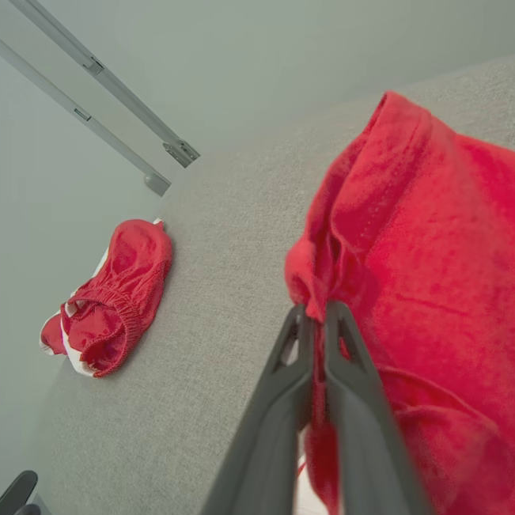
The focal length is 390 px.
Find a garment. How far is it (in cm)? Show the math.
Pixel: (95, 329)
Edge pixels: (70, 360), (165, 233)
Size in the image = sqrt((165 - 70)^2 + (360 - 233)^2) = 159 px
Real size: about 17.4 cm
Distance from the camera = focal length * real size / size in the image = 390 * 17.4 / 159 = 42.7 cm
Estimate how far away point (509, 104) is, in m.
0.296
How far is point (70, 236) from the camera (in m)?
0.937
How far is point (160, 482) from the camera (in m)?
0.292
